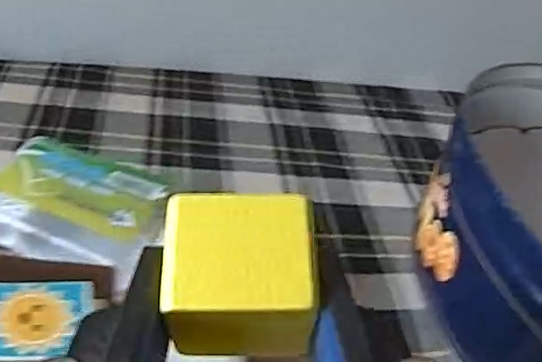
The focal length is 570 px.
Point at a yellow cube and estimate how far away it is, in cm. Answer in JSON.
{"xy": [239, 274], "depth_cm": 10.1}
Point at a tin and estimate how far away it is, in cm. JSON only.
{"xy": [497, 325], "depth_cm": 18.1}
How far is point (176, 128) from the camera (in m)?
0.320
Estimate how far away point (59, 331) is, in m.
0.158
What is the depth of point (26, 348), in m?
0.150
